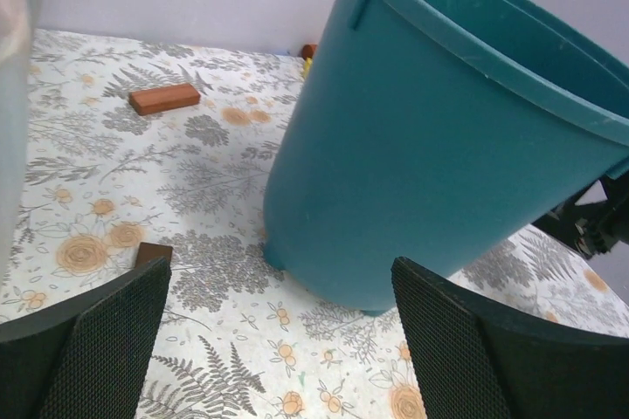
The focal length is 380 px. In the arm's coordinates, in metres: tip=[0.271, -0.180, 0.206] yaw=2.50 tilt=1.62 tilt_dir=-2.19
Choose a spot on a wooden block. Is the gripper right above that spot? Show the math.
Wooden block: at (153, 100)
Spot straight below the gripper: (194, 402)
Gap right in the picture: about -0.114 m
Gap up in the picture: about 0.334 m
Picture right, in the arm's axes = (cos(yaw), sin(yaw)) = (cos(2.50), sin(2.50)) = (-0.801, 0.598)
Picture up, in the arm's axes = (-sin(yaw), cos(yaw)) = (-0.598, -0.801)
Move = gap right * picture right + gap up * picture up = -0.114 * (-0.801, 0.598) + 0.334 * (-0.598, -0.801) = (-0.108, -0.336) m
Target = tip + move = (0.271, -0.180) + (-0.108, -0.336) = (0.163, -0.516) m
Distance to move = sqrt((-0.108)^2 + (-0.336)^2) = 0.353 m
Lined up (within 0.02 m)? 0.353 >= 0.02, so no
